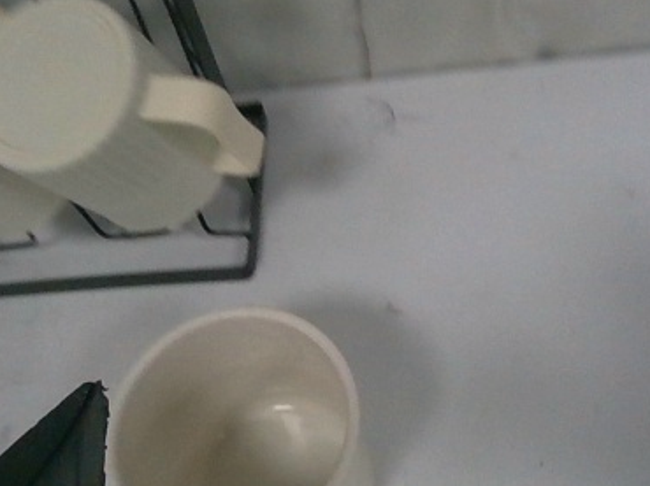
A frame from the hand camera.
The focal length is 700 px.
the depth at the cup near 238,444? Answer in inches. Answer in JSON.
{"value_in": 13.2}
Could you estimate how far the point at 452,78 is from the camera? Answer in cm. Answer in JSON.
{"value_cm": 45.5}
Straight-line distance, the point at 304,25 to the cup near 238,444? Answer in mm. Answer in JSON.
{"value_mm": 241}
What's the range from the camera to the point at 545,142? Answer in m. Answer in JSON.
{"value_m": 0.412}
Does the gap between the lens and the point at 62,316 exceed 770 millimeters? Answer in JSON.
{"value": false}
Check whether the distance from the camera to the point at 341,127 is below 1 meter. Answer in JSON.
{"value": true}
